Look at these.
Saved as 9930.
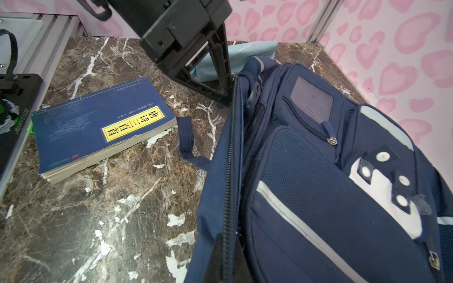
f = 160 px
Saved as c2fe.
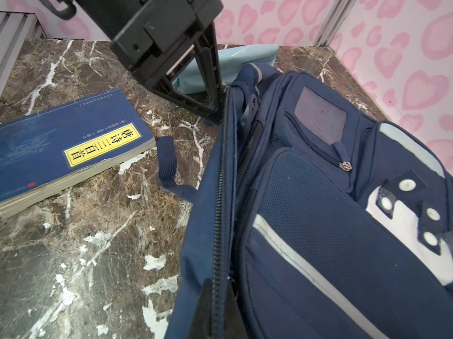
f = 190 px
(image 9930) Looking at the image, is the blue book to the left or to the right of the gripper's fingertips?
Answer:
left
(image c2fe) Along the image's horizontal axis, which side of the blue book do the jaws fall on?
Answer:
right
